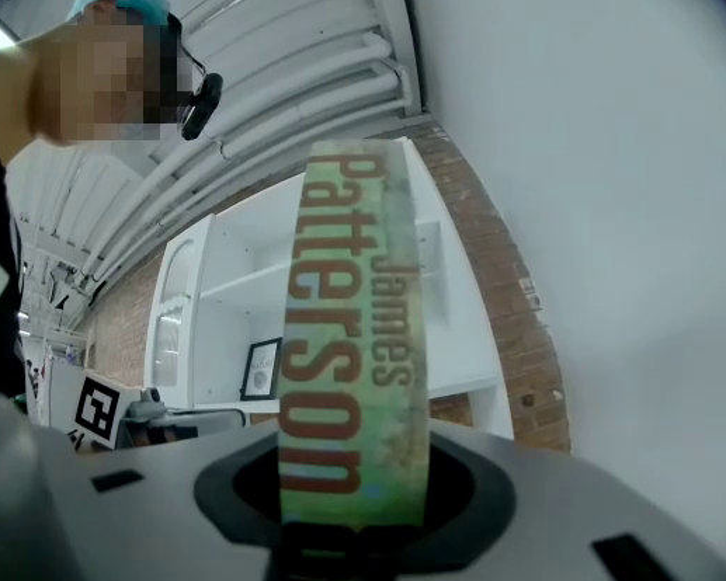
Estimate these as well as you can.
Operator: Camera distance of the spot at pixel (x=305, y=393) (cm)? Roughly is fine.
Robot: about 6 centimetres
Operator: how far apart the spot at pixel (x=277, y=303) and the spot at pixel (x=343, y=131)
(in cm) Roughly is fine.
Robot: about 112 centimetres
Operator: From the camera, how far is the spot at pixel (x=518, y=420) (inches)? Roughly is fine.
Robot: about 19 inches
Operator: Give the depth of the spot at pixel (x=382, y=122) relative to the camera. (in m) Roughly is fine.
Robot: about 1.14 metres
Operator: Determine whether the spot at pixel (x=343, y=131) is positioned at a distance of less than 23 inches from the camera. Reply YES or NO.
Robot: NO
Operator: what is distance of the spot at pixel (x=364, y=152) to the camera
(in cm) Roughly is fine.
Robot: about 9 centimetres
